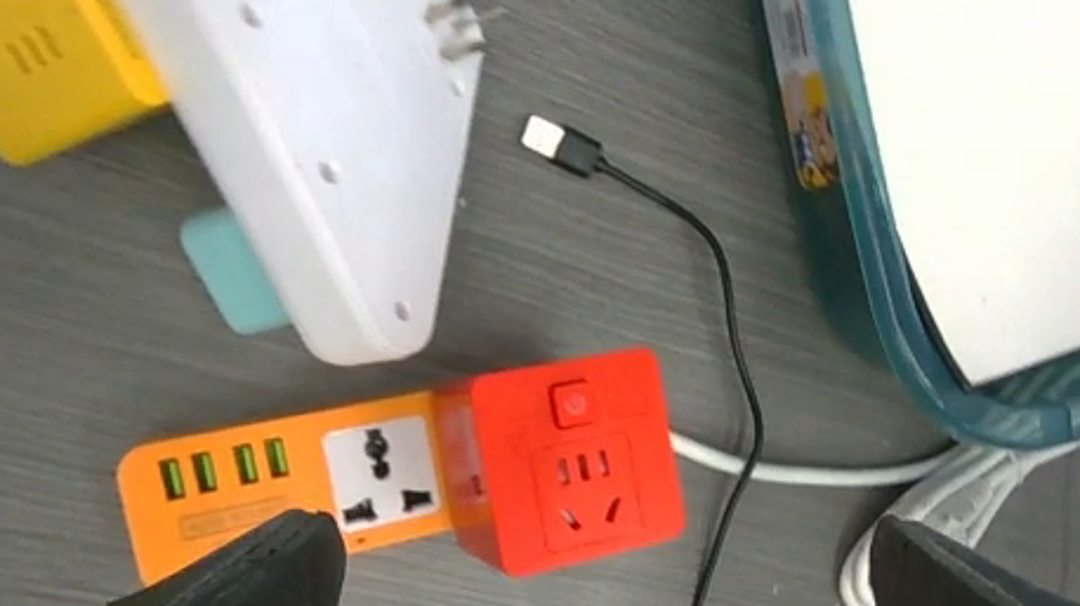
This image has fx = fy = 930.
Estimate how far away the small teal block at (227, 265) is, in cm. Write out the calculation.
Physical span ≈ 4.0 cm
Endpoints: (200, 215), (263, 331)
Span in the image = sqrt((263 - 200)^2 + (331 - 215)^2) = 132 px
Distance from the camera = focal length * physical span / span in the image = 930 * 4.0 / 132 = 28.2 cm
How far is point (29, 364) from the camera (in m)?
0.29
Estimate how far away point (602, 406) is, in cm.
27.4
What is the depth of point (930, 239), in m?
0.34
